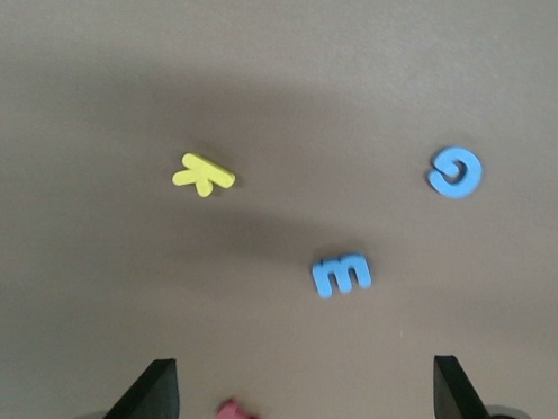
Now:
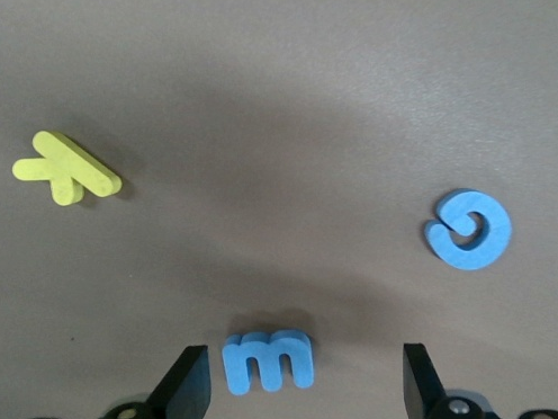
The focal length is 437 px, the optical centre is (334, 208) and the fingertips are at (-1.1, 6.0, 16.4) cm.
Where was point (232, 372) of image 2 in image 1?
[320, 283]
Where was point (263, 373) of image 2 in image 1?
[339, 281]
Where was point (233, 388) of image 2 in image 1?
[322, 294]
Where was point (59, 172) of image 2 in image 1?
[200, 177]
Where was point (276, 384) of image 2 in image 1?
[348, 288]
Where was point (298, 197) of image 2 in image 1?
[344, 169]
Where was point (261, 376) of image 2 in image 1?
[338, 284]
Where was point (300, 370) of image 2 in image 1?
[362, 276]
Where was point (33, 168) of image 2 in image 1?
[184, 177]
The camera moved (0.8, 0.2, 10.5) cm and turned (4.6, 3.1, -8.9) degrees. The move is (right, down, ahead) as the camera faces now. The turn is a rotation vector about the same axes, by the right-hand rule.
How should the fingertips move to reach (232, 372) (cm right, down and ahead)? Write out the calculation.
Same point in image 1: (320, 283)
Lens distortion: small
With the camera's turn undone = (320, 283) rotated by (-4.6, -3.1, 8.9) degrees = (281, 315)
Disparity in y = 315 - 372 = -57 px
Pixels from centre = 315 - 208 = 107 px
Depth = (focal length × move down - pixels from centre × move ahead) / disparity = (437 × 0.2 - 107 × 10.5) / (-57) = (87.4 - 1123.5) / (-57) = -1036.1 / (-57) = 18.2 cm
Right of the camera = (x - centre x) × depth / focal length = (232 - 334) × 18.2 / 437 = -4.2 cm
Down from the camera = (y - centre y) × depth / focal length = (372 - 208) × 18.2 / 437 = 6.8 cm
From the fingertips = (right, down, depth) - fingertips = (-4.2, 6.8, 18.2) - (-1.1, 6.0, 16.4) = (-3.1, 0.8, 1.8) cm
Is that point where the fingertips would close? no
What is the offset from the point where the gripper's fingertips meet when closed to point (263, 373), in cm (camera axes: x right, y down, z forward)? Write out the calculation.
Same point in image 1: (339, 281)
Lens distortion: small
With the camera's turn undone = (339, 281) rotated by (-4.6, -3.1, 8.9) degrees = (301, 316)
Disparity in y = 316 - 373 = -57 px
Pixels from centre = 316 - 208 = 108 px
Depth = (focal length × move down - pixels from centre × move ahead) / disparity = (437 × 0.2 - 108 × 10.5) / (-57) = (87.4 - 1134) / (-57) = -1046.6 / (-57) = 18.4 cm
Right of the camera = (x - centre x) × depth / focal length = (263 - 334) × 18.4 / 437 = -3.0 cm
Down from the camera = (y - centre y) × depth / focal length = (373 - 208) × 18.4 / 437 = 6.9 cm
From the fingertips = (right, down, depth) - fingertips = (-3.0, 6.9, 18.4) - (-1.1, 6.0, 16.4) = (-1.9, 0.9, 2.0) cm
Is that point where the fingertips would close? no
